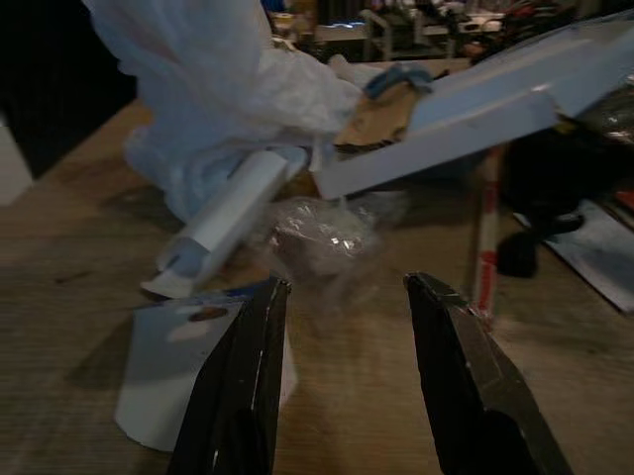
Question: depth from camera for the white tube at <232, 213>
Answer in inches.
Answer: 8.0 inches

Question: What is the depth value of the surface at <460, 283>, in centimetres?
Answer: 20.1 centimetres

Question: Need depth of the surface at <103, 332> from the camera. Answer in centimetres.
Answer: 18.1 centimetres

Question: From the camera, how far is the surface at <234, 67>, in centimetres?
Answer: 20.9 centimetres

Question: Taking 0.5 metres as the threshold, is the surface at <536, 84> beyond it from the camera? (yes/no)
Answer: no

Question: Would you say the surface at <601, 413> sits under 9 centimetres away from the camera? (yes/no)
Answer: no

